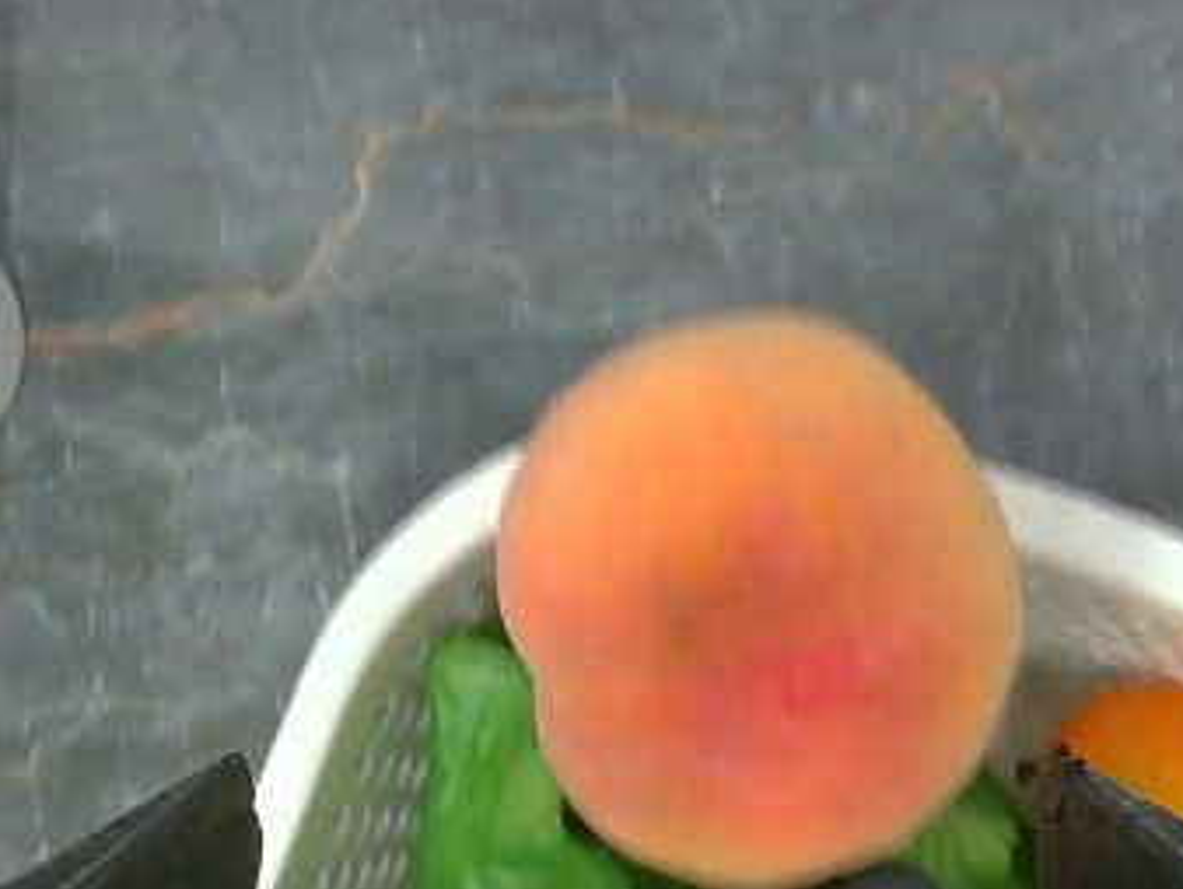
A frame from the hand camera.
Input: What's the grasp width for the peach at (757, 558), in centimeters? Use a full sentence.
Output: To grasp the peach at (757, 558), the gripper must open about 6.7 centimeters.
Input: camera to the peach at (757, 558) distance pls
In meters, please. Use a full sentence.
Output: The peach at (757, 558) sits 0.166 meters from the camera.
